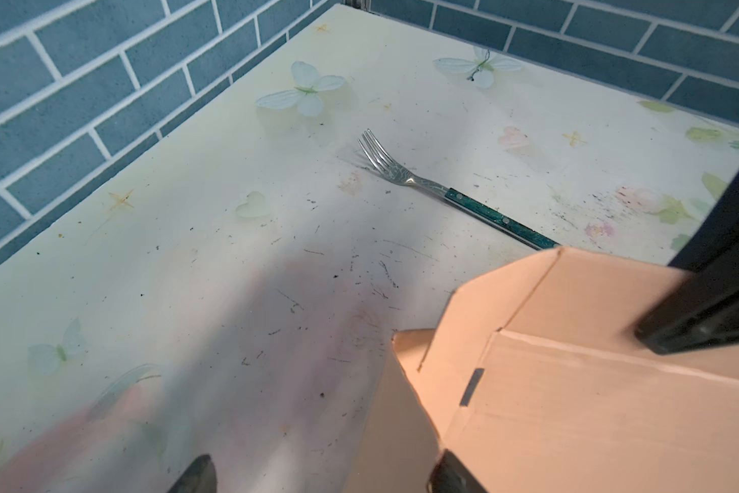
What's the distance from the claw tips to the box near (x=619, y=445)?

14.2 cm

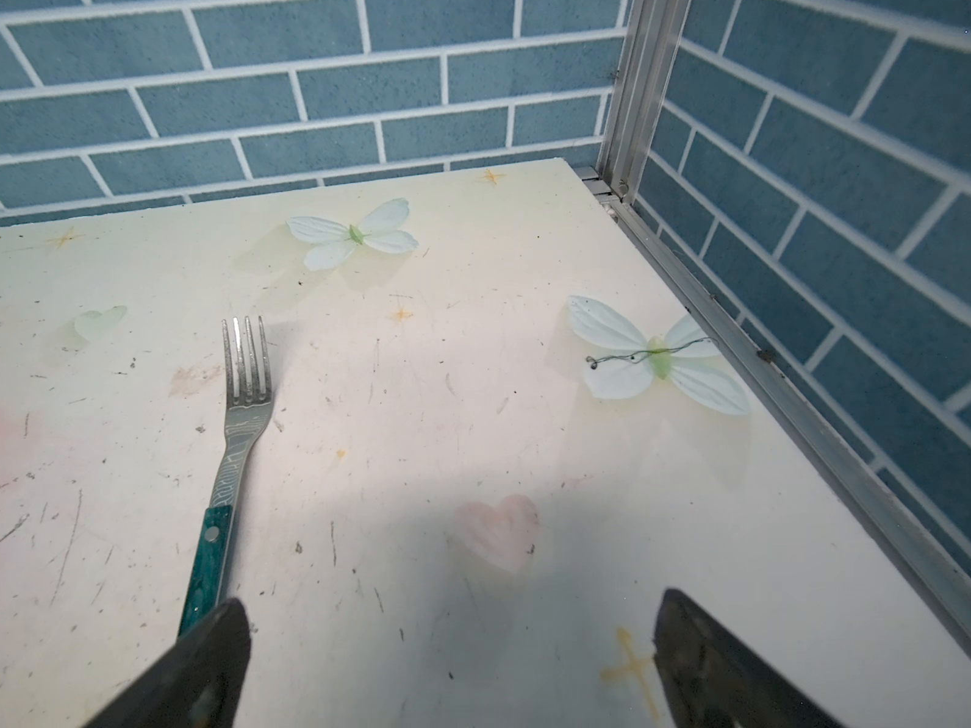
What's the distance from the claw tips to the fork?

18.5 cm

